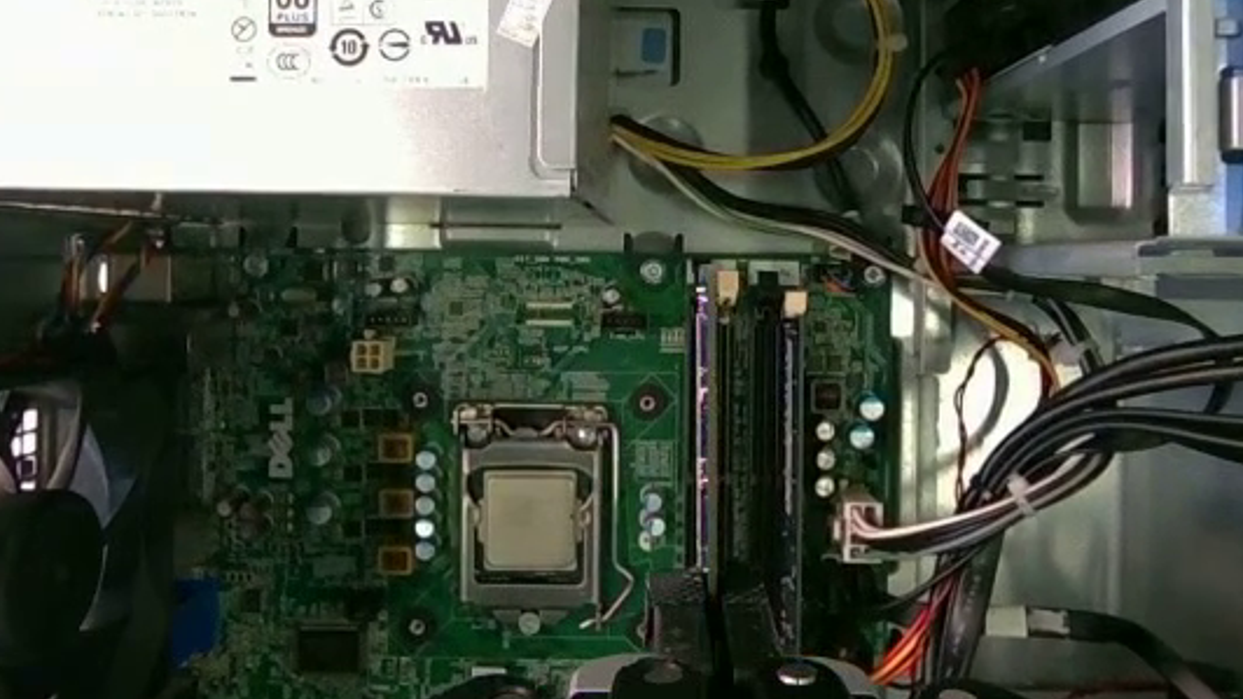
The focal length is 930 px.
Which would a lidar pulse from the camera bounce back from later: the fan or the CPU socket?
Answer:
the CPU socket
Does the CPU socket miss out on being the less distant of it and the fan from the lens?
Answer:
yes
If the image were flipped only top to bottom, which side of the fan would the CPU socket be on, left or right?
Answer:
right
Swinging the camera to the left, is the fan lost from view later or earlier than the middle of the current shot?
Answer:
later
